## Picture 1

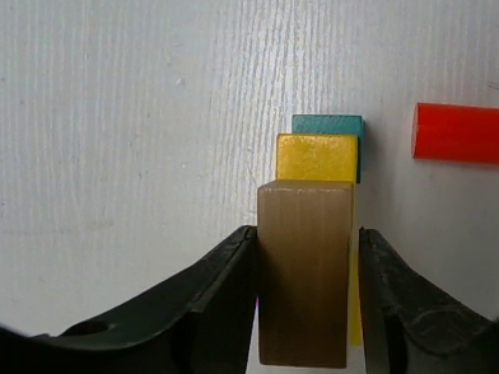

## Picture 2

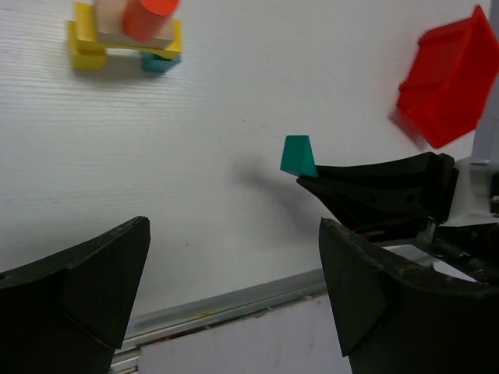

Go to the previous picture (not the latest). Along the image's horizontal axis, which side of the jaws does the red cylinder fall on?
right
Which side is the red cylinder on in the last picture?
left
